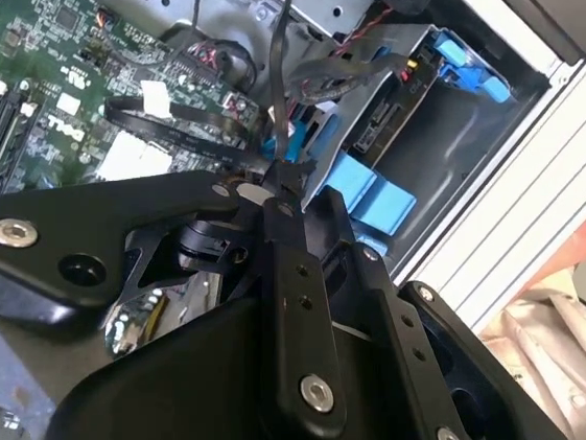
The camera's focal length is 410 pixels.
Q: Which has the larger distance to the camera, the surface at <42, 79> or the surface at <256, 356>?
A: The surface at <42, 79>.
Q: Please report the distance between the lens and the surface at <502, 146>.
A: 214 mm, roughly.
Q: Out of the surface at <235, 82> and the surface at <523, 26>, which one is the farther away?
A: The more distant is the surface at <235, 82>.
